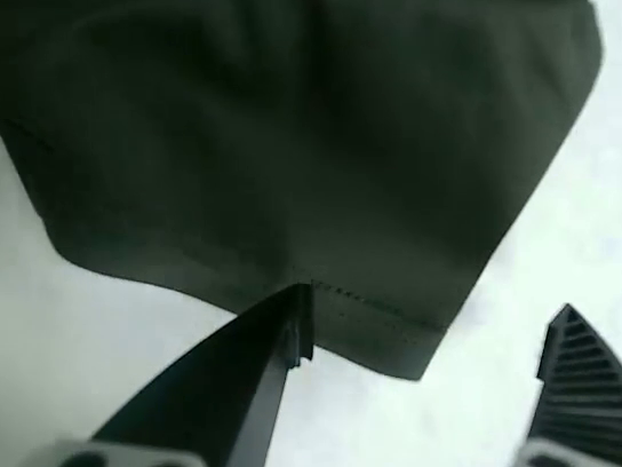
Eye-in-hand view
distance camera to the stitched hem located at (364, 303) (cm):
14
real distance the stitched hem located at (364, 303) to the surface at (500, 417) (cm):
6
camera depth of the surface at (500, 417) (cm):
15
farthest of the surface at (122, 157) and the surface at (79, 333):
surface at (79, 333)
